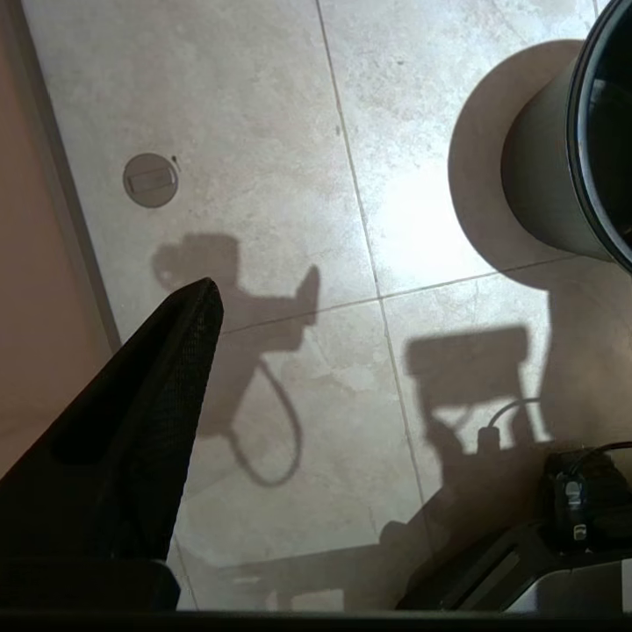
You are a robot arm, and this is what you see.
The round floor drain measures 58 millimeters across.
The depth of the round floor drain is 634 millimeters.
